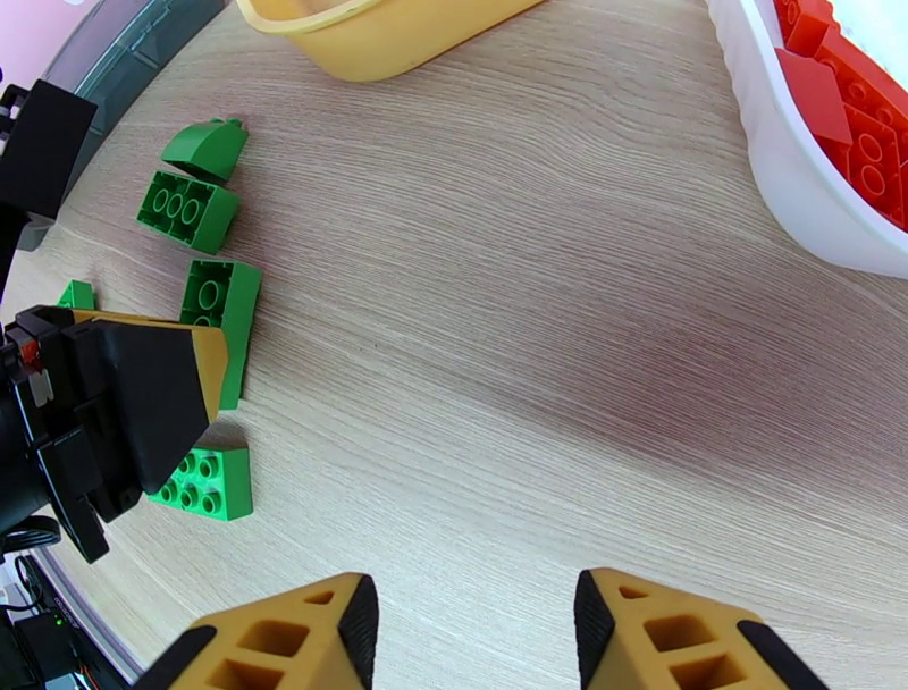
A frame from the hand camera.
In the image, the sideways direction away from the green brick at (193, 211) for the gripper is right.
the white tray at (808, 198) is the destination; in depth from the camera, the green brick at (193, 211) goes closer
As viewed by the camera, the white tray at (808, 198) sits, relative to the gripper fingers, on the right.
